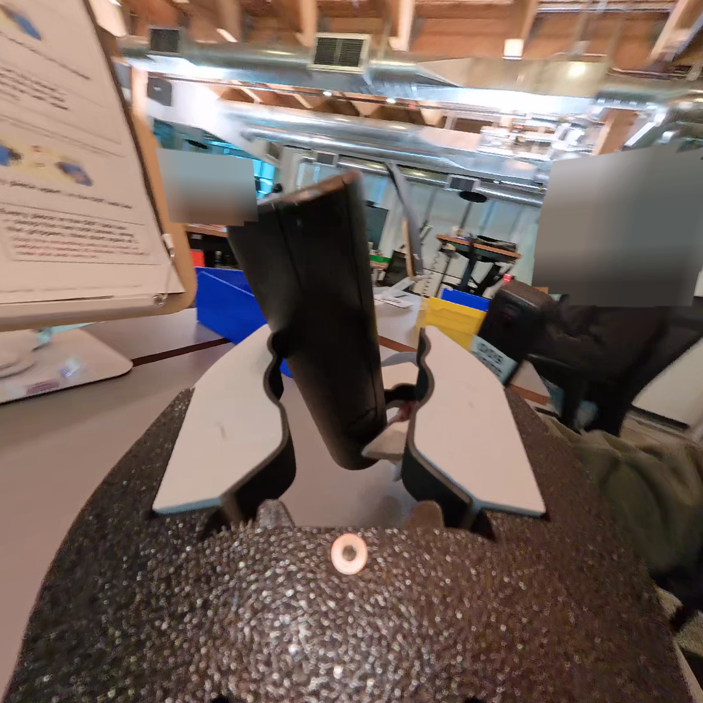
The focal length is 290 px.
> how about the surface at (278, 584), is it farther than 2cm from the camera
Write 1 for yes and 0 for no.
1
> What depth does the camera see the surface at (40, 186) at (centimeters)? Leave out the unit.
25.6
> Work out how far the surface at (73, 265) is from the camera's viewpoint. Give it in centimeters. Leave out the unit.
26.6
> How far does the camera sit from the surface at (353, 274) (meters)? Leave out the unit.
0.096
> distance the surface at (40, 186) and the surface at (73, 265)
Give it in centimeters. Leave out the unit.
6.9
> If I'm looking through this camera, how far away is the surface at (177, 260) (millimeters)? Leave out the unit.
370
